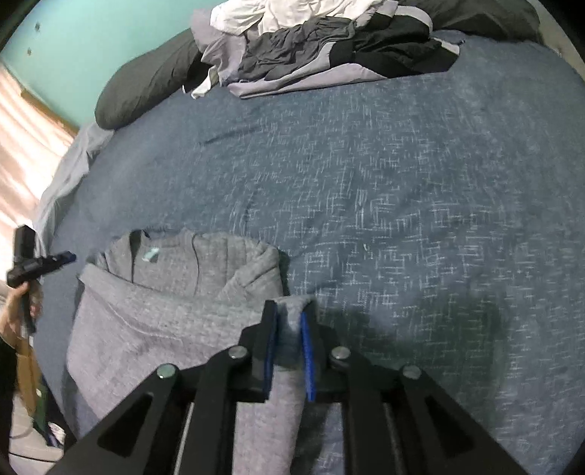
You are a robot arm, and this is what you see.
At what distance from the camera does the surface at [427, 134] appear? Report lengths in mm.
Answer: 210 mm
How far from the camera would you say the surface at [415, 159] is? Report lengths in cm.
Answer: 20.3 cm
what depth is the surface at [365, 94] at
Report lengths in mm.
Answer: 274 mm
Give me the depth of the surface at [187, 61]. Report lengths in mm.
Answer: 519 mm
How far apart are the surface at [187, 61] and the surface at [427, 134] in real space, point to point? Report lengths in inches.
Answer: 28.4 in
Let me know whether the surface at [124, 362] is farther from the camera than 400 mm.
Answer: no
